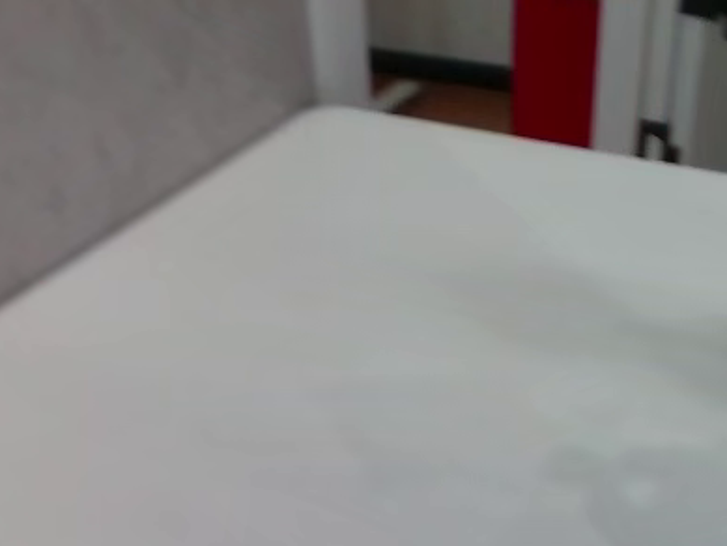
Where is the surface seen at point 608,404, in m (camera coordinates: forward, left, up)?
(0.521, -0.113, -0.061)

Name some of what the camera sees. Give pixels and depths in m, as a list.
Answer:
- red bin (557,23): 1.468 m

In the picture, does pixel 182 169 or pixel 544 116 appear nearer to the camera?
pixel 182 169

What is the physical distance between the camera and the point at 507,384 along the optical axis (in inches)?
21.30

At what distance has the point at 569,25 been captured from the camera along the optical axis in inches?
57.44

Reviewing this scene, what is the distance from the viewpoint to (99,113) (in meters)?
0.684

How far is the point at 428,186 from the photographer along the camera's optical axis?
73.5 centimetres

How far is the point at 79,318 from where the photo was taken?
630 mm

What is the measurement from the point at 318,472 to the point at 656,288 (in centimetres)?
22.0

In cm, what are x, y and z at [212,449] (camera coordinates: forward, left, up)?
(51.9, 6.9, -8.1)

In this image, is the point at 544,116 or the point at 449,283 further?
the point at 544,116

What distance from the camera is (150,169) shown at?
2.395 feet

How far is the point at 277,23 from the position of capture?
81.7 cm

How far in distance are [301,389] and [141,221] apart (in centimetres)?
22.2

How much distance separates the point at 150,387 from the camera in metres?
0.567

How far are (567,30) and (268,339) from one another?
98.4 centimetres

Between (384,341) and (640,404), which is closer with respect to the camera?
(640,404)

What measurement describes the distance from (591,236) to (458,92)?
1915mm
